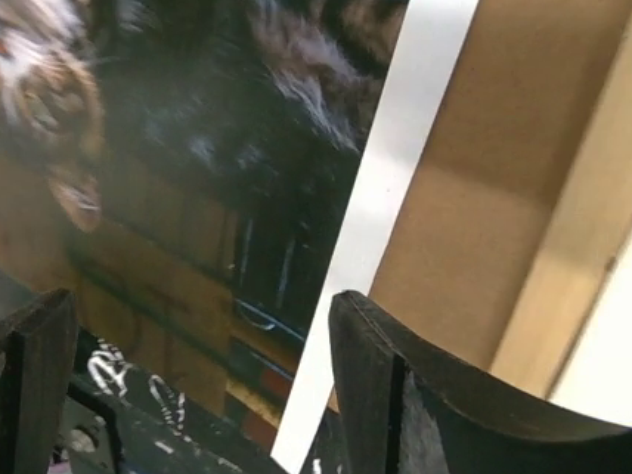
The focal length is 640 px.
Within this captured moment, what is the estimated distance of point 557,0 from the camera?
0.494ft

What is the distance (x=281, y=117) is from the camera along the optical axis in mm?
202

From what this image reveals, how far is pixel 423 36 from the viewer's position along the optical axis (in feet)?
0.552

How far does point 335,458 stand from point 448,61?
0.186 metres

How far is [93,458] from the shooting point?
0.415 metres

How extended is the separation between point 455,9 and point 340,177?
2.46 inches

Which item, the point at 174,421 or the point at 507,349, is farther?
the point at 174,421

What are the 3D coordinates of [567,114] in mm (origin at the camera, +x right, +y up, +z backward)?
(60, 30, -162)

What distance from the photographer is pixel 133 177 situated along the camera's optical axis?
251 millimetres

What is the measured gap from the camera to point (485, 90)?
0.555ft

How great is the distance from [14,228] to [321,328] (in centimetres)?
18.0

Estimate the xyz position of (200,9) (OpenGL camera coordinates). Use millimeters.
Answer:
(-36, 71, -195)

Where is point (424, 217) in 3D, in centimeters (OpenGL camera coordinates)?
(3.2, 0.6, -19.7)

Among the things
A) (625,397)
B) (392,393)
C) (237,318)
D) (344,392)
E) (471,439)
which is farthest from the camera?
(237,318)

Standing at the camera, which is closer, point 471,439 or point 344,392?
point 471,439

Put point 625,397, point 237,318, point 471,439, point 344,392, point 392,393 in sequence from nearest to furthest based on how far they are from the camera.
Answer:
point 471,439, point 392,393, point 344,392, point 625,397, point 237,318

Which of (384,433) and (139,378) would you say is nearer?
(384,433)

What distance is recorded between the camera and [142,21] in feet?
0.683

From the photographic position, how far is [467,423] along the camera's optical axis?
0.239 feet

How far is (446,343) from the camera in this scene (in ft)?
0.720

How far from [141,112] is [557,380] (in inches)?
6.48

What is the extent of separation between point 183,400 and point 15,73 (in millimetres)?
179

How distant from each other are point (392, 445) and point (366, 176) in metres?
0.110
